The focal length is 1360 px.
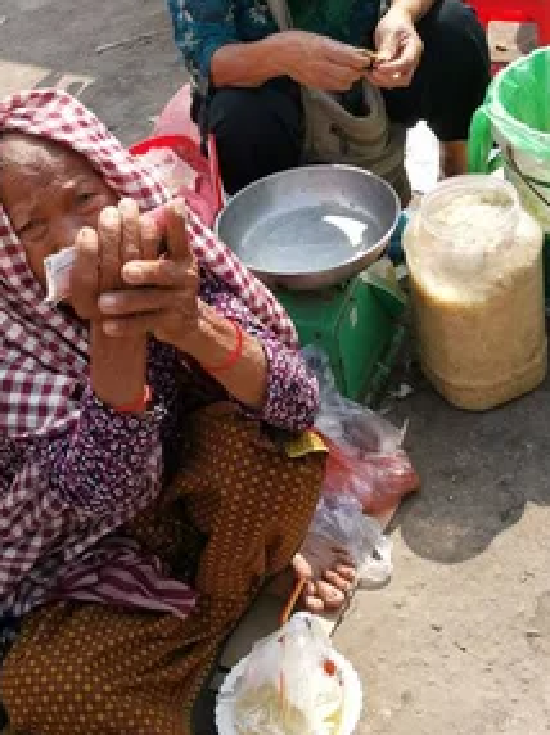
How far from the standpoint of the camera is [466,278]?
9.56 ft

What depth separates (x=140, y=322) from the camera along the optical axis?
6.44 feet

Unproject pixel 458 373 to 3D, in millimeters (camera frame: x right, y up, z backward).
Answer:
(406, -14, -3003)

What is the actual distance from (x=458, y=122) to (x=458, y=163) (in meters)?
0.16

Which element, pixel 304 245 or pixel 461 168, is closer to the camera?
pixel 304 245

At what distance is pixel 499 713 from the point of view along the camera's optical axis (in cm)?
245

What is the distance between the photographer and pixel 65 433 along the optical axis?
2132mm

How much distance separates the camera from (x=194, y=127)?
363 cm

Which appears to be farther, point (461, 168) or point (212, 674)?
point (461, 168)

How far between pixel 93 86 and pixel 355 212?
1.98 meters

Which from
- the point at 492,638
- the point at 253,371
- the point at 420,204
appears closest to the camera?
the point at 253,371

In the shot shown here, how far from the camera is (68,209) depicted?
2.11 meters

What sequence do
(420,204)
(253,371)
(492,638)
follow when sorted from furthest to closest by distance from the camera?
(420,204)
(492,638)
(253,371)

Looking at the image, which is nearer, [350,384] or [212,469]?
[212,469]

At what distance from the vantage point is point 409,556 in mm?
2775

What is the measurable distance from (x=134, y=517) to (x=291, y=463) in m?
0.30

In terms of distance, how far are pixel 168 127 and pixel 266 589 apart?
147 centimetres

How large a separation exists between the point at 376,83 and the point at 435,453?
829 mm

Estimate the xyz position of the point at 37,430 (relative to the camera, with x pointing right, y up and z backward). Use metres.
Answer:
(-0.38, -0.10, -2.14)

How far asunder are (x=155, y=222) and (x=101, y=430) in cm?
35

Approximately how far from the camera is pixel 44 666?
2.29 m

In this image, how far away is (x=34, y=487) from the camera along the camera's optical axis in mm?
2207

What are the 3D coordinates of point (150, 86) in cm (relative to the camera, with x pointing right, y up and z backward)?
(-43, 97, -464)
